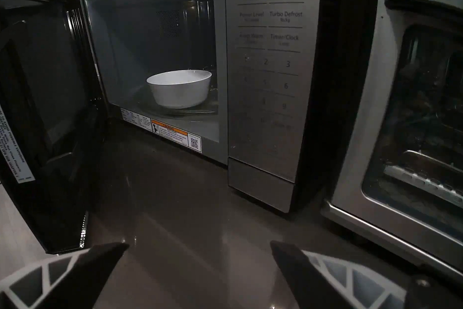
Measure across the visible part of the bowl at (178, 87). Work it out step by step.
Physical size ≈ 10.1 cm
Edges: (151, 92), (209, 87)
Size in pixels = sqrt((209 - 151)^2 + (92 - 87)^2) = 58 px
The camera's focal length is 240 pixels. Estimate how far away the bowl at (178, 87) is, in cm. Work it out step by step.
Distance from the camera = focal length * physical size / size in pixels = 240 * 10.1 / 58 = 41.8 cm
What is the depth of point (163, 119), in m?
0.429
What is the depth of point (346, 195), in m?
0.195
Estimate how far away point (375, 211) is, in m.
0.180
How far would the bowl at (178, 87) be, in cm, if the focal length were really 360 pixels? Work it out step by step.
Distance from the camera = focal length * physical size / size in pixels = 360 * 10.1 / 58 = 62.7 cm
